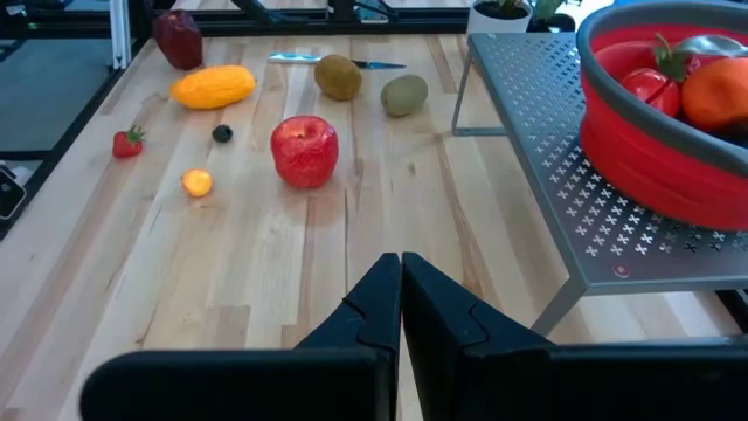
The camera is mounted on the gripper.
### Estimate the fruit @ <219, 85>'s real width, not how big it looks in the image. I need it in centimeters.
5.5 cm

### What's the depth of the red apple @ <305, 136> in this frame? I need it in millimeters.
408 mm

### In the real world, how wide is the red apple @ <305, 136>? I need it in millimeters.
70 mm

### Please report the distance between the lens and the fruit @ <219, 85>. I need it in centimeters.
52.8 cm

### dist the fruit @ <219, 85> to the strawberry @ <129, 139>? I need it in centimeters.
13.6 cm

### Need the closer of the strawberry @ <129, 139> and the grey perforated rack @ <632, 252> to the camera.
the grey perforated rack

